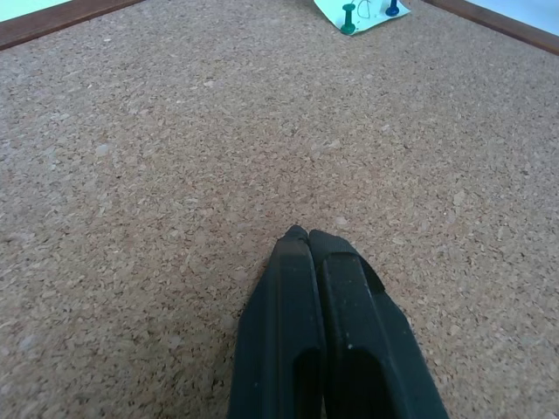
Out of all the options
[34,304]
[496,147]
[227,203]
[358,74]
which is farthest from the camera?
[358,74]

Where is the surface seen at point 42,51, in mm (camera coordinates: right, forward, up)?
(-106, 152, 72)

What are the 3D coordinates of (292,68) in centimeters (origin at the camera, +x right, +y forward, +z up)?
(0.6, 16.1, 6.7)

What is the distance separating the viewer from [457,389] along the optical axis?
88 millimetres

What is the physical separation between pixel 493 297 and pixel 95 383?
0.365 ft

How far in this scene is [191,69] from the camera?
15.4cm

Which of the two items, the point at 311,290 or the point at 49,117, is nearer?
the point at 311,290

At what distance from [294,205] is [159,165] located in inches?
1.94

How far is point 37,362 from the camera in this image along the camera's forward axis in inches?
3.24

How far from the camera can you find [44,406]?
77 mm

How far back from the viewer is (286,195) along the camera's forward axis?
11.8 centimetres

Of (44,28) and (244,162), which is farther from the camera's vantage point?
(44,28)

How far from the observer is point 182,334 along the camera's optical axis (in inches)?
3.51

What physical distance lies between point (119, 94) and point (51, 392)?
0.11m

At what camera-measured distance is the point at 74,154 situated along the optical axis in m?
0.12

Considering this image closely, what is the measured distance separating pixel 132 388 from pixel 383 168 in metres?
0.11

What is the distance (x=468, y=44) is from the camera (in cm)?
19.2

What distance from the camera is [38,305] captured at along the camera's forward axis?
9.0 cm

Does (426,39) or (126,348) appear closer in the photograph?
(126,348)

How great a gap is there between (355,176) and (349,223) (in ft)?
0.07

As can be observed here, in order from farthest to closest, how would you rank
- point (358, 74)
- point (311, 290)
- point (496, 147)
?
1. point (358, 74)
2. point (496, 147)
3. point (311, 290)

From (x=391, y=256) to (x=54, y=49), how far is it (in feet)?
0.55

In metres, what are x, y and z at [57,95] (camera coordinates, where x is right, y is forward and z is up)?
(-0.089, 0.136, 0.047)
